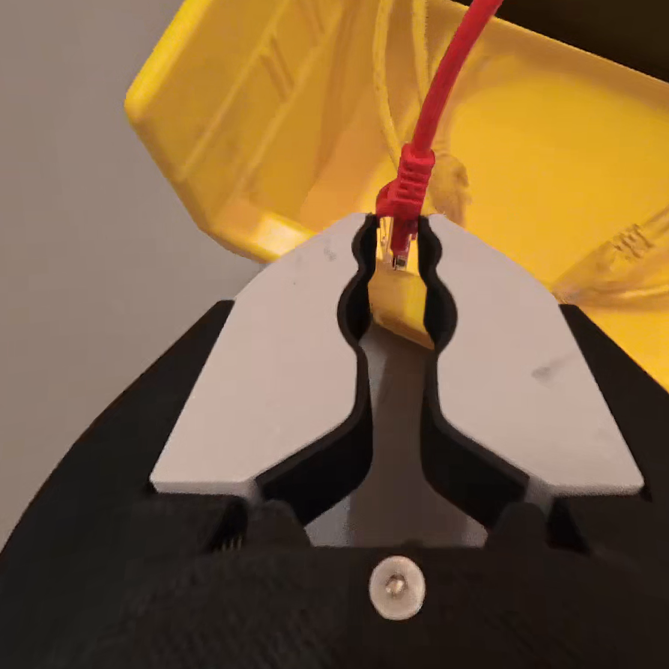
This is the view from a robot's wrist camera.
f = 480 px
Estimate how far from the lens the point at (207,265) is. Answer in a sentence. I'd say 214 millimeters.
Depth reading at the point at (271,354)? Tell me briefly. Estimated at 87 millimeters.
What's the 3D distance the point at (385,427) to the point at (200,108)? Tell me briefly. roughly 133 millimeters
